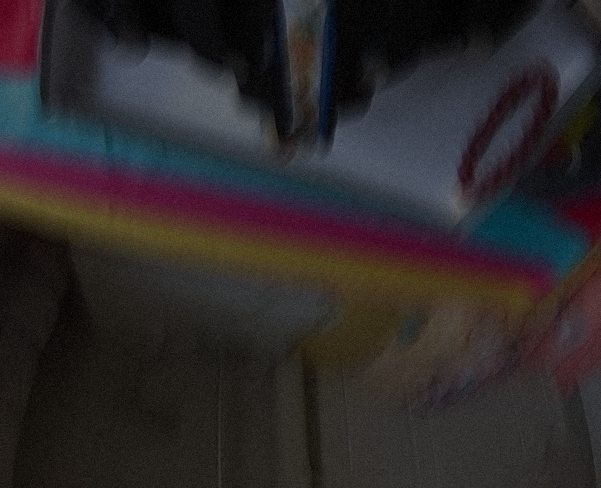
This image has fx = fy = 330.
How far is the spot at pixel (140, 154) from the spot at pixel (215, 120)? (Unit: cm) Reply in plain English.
I'd say 6.2 centimeters.
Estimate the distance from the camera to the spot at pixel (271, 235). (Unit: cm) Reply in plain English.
I'd estimate 26.8 centimeters.
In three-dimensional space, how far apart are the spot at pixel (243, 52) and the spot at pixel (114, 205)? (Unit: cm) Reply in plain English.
They're about 21.0 centimeters apart.
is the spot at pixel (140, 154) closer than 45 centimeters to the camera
yes
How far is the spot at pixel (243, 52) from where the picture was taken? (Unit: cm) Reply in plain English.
It's about 6.9 centimeters away.
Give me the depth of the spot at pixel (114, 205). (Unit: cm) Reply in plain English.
Estimated at 23.1 centimeters.
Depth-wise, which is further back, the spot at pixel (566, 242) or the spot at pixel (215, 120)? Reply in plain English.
The spot at pixel (566, 242) is more distant.
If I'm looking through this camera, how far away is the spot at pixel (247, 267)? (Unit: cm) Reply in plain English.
29.8 centimeters.
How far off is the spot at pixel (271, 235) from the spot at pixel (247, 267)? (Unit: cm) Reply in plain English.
Around 4.8 centimeters.
